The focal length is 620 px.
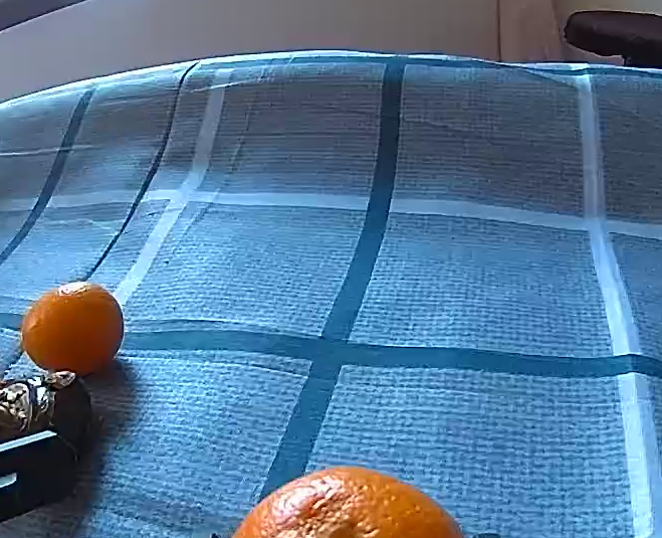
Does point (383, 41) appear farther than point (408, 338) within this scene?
Yes

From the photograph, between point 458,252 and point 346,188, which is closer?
point 458,252

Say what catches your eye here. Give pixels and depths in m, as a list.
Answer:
- checked blue tablecloth (534,258): 0.258 m

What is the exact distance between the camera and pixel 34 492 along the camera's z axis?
0.138 meters

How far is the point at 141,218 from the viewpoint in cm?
31.6

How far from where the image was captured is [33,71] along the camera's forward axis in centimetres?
110.6

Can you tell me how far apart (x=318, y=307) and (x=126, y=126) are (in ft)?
0.682

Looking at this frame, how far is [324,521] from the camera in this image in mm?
96

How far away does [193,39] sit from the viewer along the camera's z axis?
135.8 cm

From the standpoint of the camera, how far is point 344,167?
12.51 inches

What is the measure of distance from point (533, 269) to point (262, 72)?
0.201 metres

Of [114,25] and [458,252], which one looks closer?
[458,252]

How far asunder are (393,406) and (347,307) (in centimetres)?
5.7

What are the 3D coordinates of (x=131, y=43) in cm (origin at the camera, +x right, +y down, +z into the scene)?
(-43.0, -50.8, 124.6)

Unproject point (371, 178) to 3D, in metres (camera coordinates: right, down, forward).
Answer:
(0.020, -0.046, 0.311)

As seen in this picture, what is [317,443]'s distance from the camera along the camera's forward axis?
0.182 m

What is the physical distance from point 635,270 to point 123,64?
4.098 feet

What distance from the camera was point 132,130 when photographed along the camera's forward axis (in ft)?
1.199
